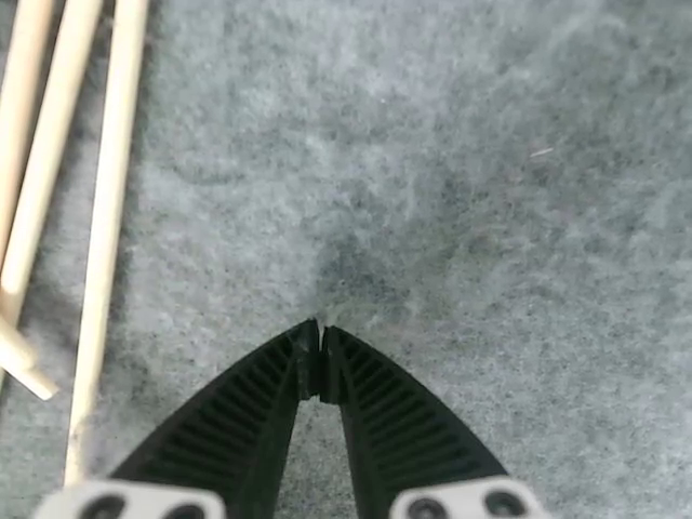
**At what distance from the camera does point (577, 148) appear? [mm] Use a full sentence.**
Point (577, 148) is at a depth of 114 millimeters.

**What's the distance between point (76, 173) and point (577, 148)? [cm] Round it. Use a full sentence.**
The Euclidean distance from point (76, 173) to point (577, 148) measures 12 centimeters.

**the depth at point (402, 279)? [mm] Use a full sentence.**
In this image, the depth of point (402, 279) is roughly 124 millimeters.

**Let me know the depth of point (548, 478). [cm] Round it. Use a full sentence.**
Relative to the camera, point (548, 478) sits at a depth of 15 centimeters.

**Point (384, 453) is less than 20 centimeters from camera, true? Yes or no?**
yes

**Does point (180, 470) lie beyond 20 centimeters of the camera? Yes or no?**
no

